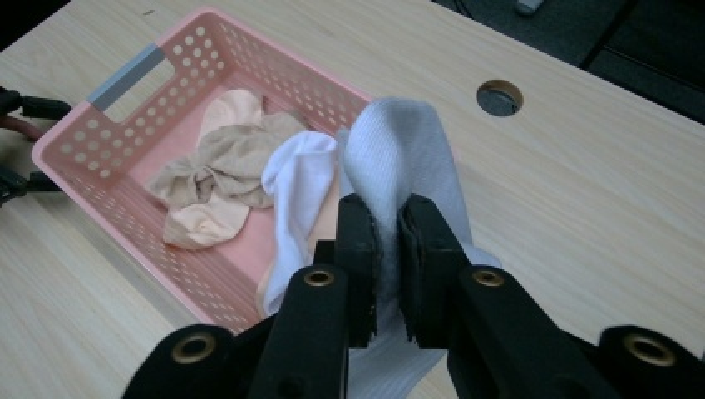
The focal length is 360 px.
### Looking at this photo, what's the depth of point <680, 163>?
The distance from the camera to point <680, 163> is 35.1 cm.

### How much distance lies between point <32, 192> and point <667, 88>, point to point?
The segment joining point <32, 192> and point <667, 88> has a length of 157.9 cm.

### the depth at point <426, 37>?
Point <426, 37> lies at roughly 42.8 cm from the camera.

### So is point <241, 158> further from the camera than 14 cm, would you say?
Yes

